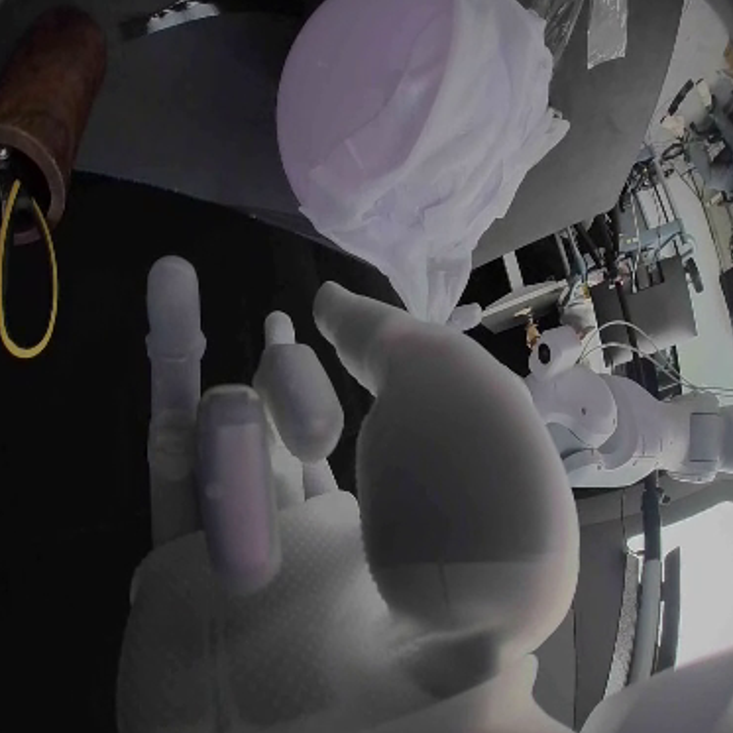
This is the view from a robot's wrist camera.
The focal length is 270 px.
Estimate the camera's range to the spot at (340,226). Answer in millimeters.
145 millimetres
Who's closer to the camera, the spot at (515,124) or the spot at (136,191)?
the spot at (515,124)
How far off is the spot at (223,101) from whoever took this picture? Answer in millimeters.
165 millimetres
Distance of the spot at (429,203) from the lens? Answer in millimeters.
137 millimetres
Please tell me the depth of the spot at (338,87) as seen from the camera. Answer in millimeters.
100 millimetres
